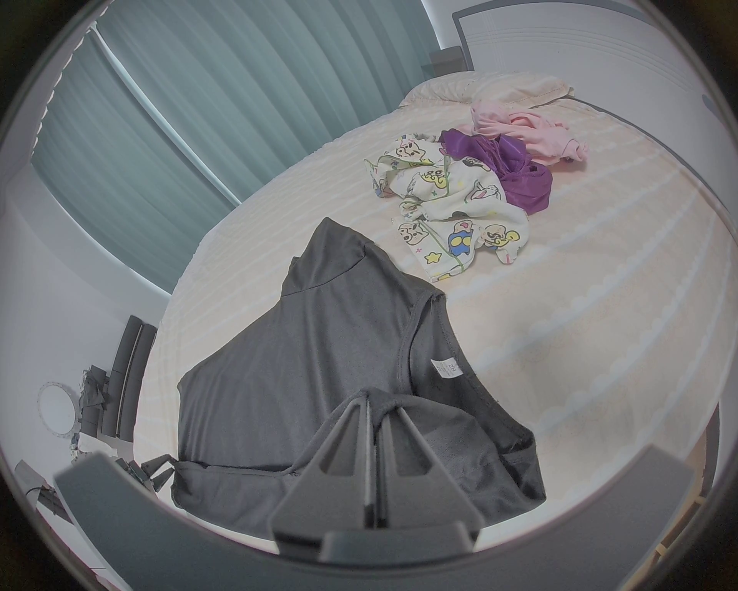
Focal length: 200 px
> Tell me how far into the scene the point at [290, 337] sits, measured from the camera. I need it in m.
From the look of it, the point at [290, 337] is 0.277 meters from the camera.
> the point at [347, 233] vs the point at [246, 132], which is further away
Between the point at [347, 233] and the point at [246, 132], the more distant from the lens is the point at [246, 132].
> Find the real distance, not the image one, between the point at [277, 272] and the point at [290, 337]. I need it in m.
The segment joining the point at [277, 272] and the point at [290, 337] has a length of 0.178 meters.
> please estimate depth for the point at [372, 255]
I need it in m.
Along the camera's viewing axis, the point at [372, 255] is 0.271 meters out.
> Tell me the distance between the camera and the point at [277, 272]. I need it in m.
The estimated depth of the point at [277, 272] from the camera is 0.395 meters.
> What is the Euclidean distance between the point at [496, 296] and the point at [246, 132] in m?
The point at [496, 296] and the point at [246, 132] are 1.602 meters apart.
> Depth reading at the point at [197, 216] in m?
Looking through the camera, the point at [197, 216] is about 1.246 meters away.
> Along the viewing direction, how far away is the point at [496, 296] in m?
The camera is separated from the point at [496, 296] by 0.193 meters.
